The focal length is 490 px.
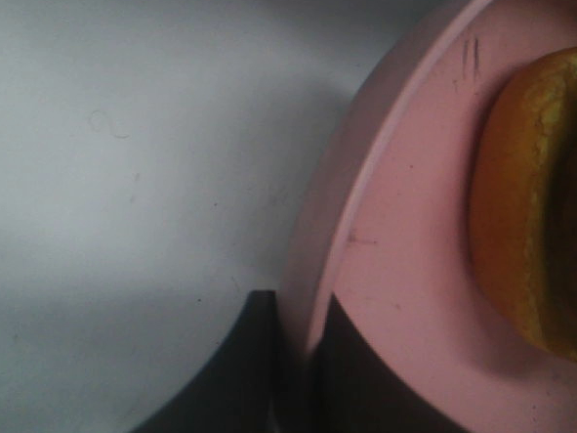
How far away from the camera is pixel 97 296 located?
211mm

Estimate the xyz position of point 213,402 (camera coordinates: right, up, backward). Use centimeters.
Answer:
(-1.1, -2.7, -7.3)

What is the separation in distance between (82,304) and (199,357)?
0.07 meters

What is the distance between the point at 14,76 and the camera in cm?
17.6

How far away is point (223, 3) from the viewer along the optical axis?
222mm

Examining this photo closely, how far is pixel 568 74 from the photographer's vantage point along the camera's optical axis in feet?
0.45

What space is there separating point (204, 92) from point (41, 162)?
76 mm

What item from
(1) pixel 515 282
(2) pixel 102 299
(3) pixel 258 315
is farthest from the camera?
(2) pixel 102 299

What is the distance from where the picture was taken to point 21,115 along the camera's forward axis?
18.0cm

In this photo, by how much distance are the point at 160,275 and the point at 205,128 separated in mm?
71

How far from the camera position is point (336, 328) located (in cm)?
9.7

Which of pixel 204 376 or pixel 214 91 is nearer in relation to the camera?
pixel 204 376

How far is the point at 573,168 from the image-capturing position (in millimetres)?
137

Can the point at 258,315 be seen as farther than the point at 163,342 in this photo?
No

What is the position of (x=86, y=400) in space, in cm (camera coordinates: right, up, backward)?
(-8.8, -8.0, -21.7)

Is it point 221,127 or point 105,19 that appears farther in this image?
point 221,127

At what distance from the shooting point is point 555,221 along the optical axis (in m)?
0.14

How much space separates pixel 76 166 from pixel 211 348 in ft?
0.38

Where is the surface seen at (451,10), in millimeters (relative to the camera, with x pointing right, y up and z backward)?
(35, 44, -104)

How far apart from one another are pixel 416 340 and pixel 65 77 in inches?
6.20

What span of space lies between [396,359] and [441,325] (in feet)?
0.07

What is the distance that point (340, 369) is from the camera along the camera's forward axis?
0.08 meters

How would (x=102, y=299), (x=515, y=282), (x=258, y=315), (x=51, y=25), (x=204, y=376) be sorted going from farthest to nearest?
(x=102, y=299) > (x=51, y=25) > (x=515, y=282) > (x=258, y=315) > (x=204, y=376)
